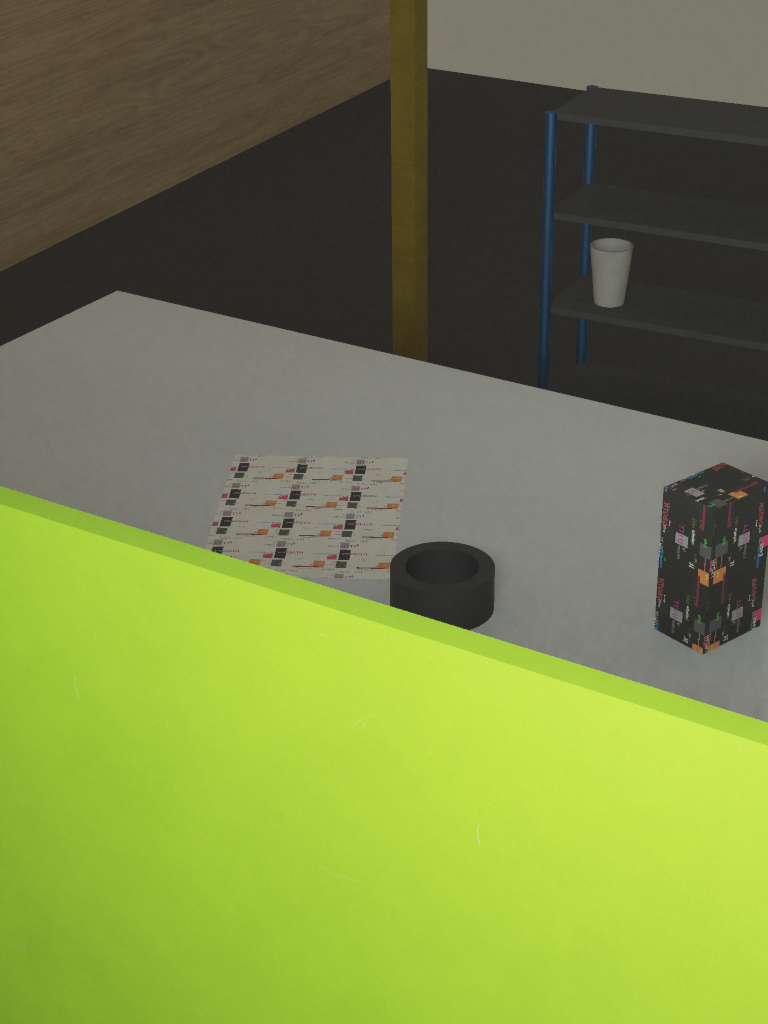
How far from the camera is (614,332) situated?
4.465 metres

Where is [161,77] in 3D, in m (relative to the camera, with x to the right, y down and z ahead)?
(-0.645, -1.259, 5.367)

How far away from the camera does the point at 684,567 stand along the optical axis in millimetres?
1811

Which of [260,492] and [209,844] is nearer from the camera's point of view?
[209,844]

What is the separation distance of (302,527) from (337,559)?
86 millimetres

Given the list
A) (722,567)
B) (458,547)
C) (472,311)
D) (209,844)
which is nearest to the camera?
(209,844)

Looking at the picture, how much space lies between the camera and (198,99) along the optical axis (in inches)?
219.06

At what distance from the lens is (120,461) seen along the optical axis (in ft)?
7.328

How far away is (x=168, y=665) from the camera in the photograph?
46.77 inches

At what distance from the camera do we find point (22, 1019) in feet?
4.747

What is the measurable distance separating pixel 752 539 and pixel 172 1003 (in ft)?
2.543

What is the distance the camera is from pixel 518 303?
4.644 m

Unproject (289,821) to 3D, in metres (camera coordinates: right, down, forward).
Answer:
(-0.060, 0.198, 1.185)

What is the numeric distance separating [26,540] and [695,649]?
0.832m

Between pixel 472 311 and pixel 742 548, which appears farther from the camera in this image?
pixel 472 311

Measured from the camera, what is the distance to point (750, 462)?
2.214 m

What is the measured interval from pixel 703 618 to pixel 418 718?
2.562ft
